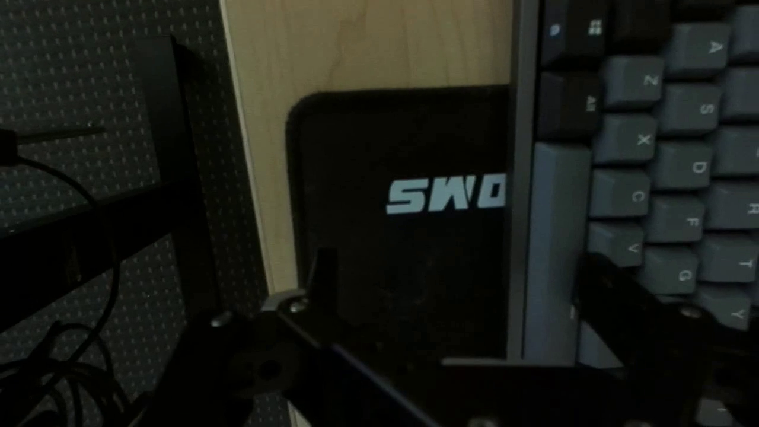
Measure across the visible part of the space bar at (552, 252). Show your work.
Actual size ≈ 1.7 cm
Endpoints: (528, 251), (577, 254)
Size in pixels = √((577 - 528)² + (254 - 251)²) = 49 px
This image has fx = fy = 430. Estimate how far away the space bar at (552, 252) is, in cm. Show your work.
Depth = focal length · actual size / size in pixels = 430 · 1.7 / 49 = 14.9 cm
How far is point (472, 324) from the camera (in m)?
0.188
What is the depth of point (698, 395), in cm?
8.0
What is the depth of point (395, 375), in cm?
8.3
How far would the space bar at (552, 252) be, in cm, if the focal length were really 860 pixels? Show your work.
Depth = focal length · actual size / size in pixels = 860 · 1.7 / 49 = 29.8 cm
